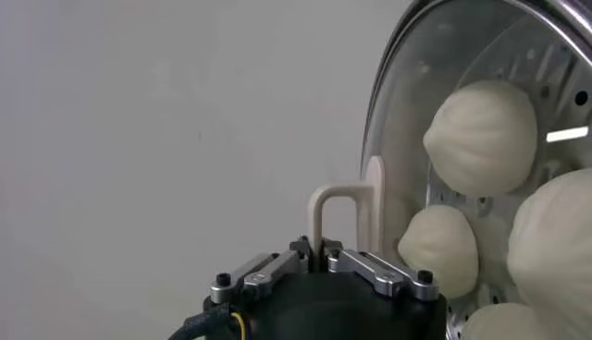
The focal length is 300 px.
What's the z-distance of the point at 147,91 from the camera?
about 0.495 m
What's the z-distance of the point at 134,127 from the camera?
about 0.494 m
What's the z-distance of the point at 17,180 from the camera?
about 0.483 m
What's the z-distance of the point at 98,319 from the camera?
about 0.486 m
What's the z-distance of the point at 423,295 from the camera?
about 0.149 m
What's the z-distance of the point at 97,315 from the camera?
about 0.486 m
